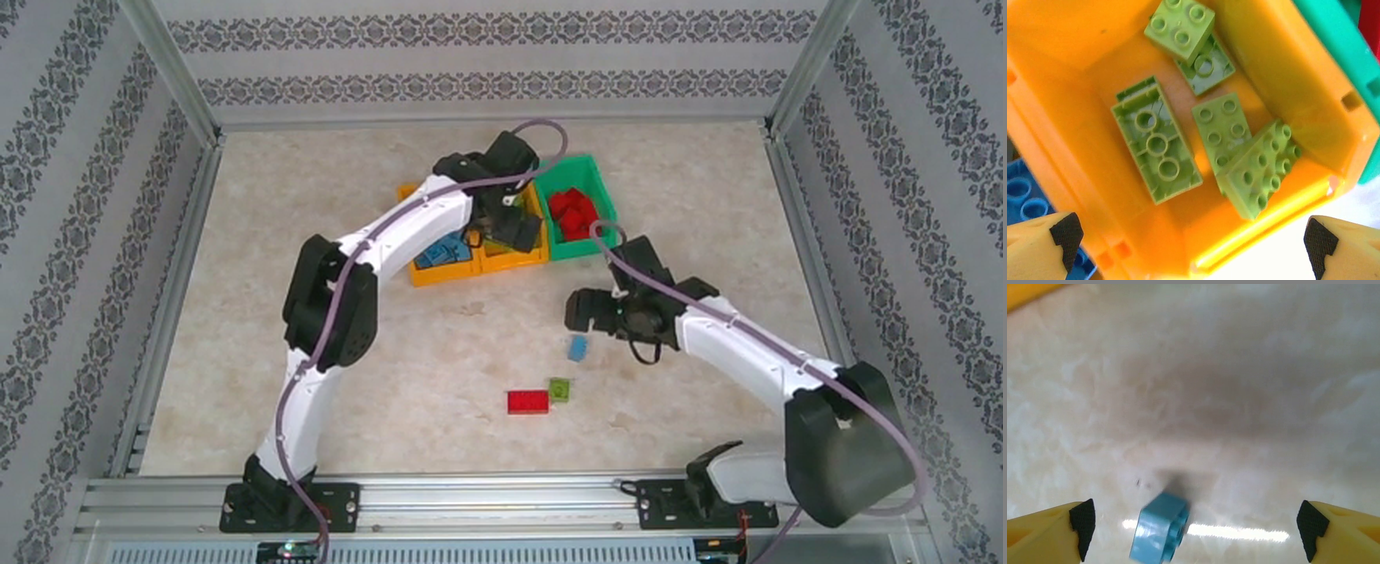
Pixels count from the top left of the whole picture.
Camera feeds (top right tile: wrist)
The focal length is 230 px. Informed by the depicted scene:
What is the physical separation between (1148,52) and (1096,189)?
0.112 meters

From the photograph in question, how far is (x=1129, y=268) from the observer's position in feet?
0.322

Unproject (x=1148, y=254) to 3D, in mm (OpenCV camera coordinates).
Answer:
(-19, 52, 106)

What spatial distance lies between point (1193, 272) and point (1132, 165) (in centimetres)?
7.3

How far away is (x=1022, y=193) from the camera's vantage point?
13.1cm

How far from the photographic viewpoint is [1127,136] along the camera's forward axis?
0.138m

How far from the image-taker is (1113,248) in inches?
3.87

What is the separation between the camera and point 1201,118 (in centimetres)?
14.9

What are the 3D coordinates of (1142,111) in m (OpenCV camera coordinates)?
(-0.028, -0.019, 0.138)

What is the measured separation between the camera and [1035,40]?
0.124m

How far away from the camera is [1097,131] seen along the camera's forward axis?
0.132 m

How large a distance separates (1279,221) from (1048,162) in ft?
0.415

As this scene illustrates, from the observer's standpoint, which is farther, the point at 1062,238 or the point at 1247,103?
the point at 1247,103

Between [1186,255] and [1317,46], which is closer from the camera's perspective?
[1317,46]

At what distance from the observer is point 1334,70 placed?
0.298 feet

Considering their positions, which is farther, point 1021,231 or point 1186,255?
point 1186,255

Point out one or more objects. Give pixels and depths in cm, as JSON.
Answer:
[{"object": "green container", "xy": [1339, 52], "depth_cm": 8.9}]
